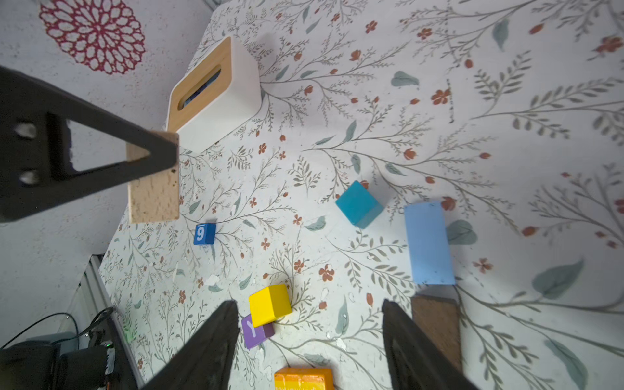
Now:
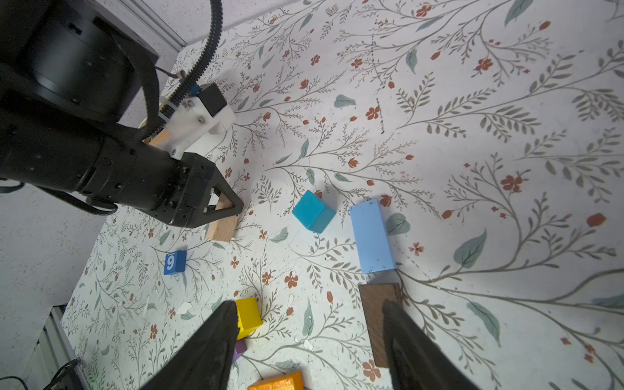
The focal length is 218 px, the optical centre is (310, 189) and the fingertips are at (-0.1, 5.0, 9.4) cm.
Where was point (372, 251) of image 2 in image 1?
[429, 260]
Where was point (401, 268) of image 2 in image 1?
[460, 284]
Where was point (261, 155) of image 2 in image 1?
[299, 133]
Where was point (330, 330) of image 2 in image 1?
[367, 334]
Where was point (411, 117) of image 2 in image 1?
[492, 106]
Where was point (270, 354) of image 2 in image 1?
[298, 344]
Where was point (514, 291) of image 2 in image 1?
[614, 339]
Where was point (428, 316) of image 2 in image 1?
[490, 344]
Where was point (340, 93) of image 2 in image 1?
[400, 70]
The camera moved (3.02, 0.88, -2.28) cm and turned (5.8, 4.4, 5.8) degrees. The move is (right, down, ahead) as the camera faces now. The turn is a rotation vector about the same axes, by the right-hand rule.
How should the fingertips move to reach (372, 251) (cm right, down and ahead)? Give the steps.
In image 1: (429, 260)
Lens distortion: small
With the camera's turn undone = (429, 260) rotated by (-5.8, -4.4, -5.8) degrees = (419, 270)
Disparity in x = 419 − 372 = 47 px
Pixels from centre = 419 − 310 = 109 px
Depth = (focal length × move right − pixels from centre × move ahead) ÷ disparity = (218 × 3.02 − 109 × (-2.28)) ÷ 47 = (658.36 − (-248.52)) ÷ 47 = 906.88 ÷ 47 = 19.3 cm
Right of the camera ≈ 5.5 cm
Down from the camera ≈ 5.1 cm
Offset = (right, down, depth) − fingertips = (5.5, 5.1, 19.3) − (-0.1, 5.0, 9.4) = (5.6, 0.1, 9.9) cm
If I closed now, would that point be between the fingertips? no
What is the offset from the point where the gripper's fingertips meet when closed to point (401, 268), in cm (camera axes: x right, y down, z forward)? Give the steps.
In image 1: (460, 284)
Lens distortion: small
With the camera's turn undone = (460, 284) rotated by (-5.8, -4.4, -5.8) degrees = (452, 291)
Disparity in x = 452 − 401 = 51 px
Pixels from centre = 452 − 310 = 142 px
Depth = (focal length × move right − pixels from centre × move ahead) ÷ disparity = (218 × 3.02 − 142 × (-2.28)) ÷ 51 = (658.36 − (-323.76)) ÷ 51 = 982.12 ÷ 51 = 19.3 cm
Right of the camera ≈ 8.1 cm
Down from the camera ≈ 6.6 cm
Offset = (right, down, depth) − fingertips = (8.1, 6.6, 19.3) − (-0.1, 5.0, 9.4) = (8.2, 1.6, 9.9) cm
If I closed now, would that point be between the fingertips? no
